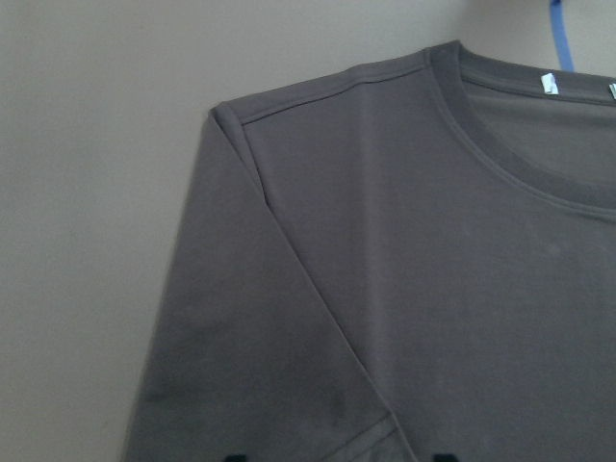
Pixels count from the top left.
1. How far from the camera would you say the spot at pixel (28, 136) is? [mm] Roughly is fine. Number only.
238
2. Camera distance of the spot at pixel (186, 331)? [mm] Roughly is fine. Number only.
211
3. Which is closer to where the photo was taken from, the spot at pixel (359, 369) or the spot at pixel (449, 72)?
spot at pixel (359, 369)
4. Of the spot at pixel (108, 383) and the spot at pixel (597, 349), is the latter farther from the camera? Return a boolean.
true
5. What's the depth to the spot at pixel (614, 438)? [mm] Roughly is fine. Number only.
215
